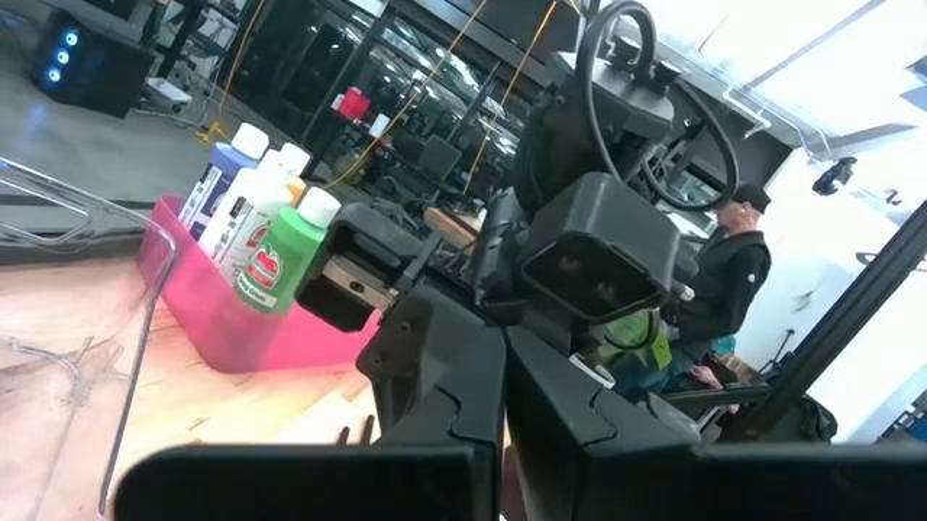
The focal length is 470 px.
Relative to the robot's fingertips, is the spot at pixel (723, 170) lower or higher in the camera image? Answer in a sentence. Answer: In the camera image, the spot at pixel (723, 170) appears higher than the robot's fingertips.
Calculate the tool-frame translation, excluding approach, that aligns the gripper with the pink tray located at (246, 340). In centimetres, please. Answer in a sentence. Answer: The in-plane displacement from the gripper axis to the pink tray located at (246, 340) amounts to 18.6 cm left and 12.8 cm down.
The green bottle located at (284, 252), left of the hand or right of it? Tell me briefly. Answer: Should be left.
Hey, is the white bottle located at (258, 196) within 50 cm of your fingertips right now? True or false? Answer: True.
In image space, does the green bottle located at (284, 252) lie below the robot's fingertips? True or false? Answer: False.
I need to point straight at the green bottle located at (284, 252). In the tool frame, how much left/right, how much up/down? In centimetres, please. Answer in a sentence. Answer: The gripper should go 15.4 cm left and 6.1 cm down.
